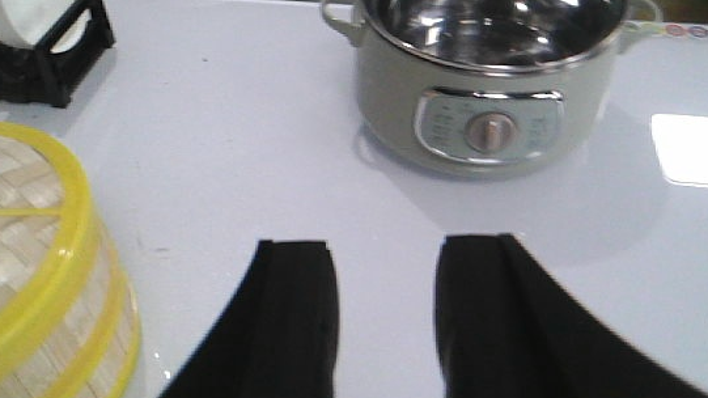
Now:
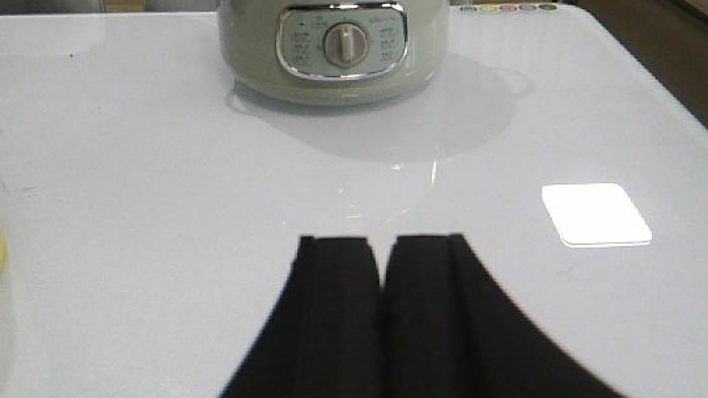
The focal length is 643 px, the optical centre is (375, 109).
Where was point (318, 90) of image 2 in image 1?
[452, 165]
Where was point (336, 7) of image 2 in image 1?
[487, 95]
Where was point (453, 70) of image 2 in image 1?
[602, 126]
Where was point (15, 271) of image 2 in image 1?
[149, 360]
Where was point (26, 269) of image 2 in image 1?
[160, 358]
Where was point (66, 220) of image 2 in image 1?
[196, 296]
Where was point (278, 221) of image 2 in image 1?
[400, 337]
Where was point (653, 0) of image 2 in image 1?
out of view
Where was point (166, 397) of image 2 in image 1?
out of view
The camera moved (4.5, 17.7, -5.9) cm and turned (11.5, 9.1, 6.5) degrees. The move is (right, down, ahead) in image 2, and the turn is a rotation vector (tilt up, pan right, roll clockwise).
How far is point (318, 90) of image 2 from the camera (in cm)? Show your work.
Same point in image 1: (452, 165)
Lens distortion: small
Corrected for the turn = (452, 165) rotated by (-11.5, -9.1, -6.5) degrees = (364, 295)
Shift in y = 295 − 90 = 205 px
Pixels from centre = 295 − 109 = 186 px
Depth = (focal length × move down − pixels from centre × move ahead) / shift = (643 × 17.7 − 186 × (-5.9)) / 205 = (11381.1 − (-1097.4)) / 205 = 12478.5 / 205 = 60.9 cm
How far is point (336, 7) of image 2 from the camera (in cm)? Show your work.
Same point in image 1: (487, 95)
Lens distortion: small
Corrected for the turn = (487, 95) rotated by (-11.5, -9.1, -6.5) degrees = (390, 218)
Shift in y = 218 − 7 = 211 px
Pixels from centre = 218 − 109 = 109 px
Depth = (focal length × move down − pixels from centre × move ahead) / shift = (643 × 17.7 − 109 × (-5.9)) / 211 = (11381.1 − (-643.1)) / 211 = 12024.2 / 211 = 57.0 cm
